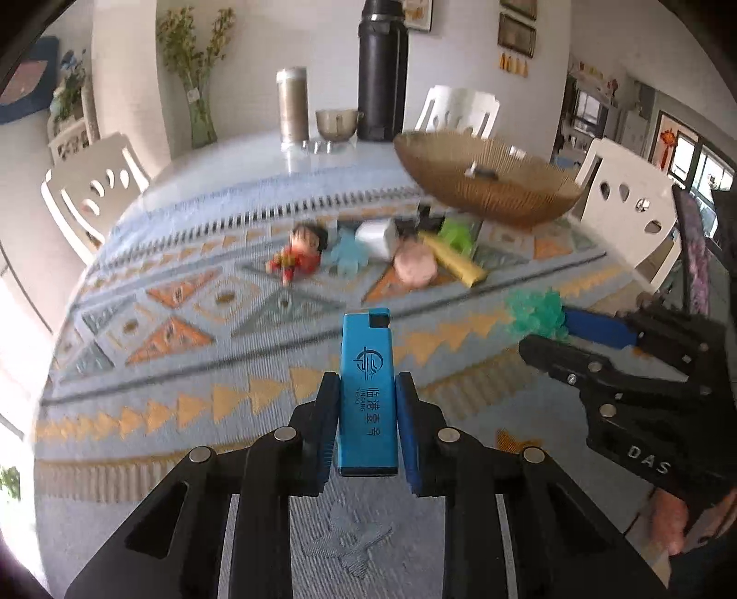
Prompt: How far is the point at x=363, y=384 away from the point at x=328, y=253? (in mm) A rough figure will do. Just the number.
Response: 148

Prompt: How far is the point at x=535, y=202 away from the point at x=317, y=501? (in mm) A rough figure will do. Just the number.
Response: 299

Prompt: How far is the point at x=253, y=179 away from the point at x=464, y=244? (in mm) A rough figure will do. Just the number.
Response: 356

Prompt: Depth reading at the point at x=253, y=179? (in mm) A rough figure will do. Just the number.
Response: 406

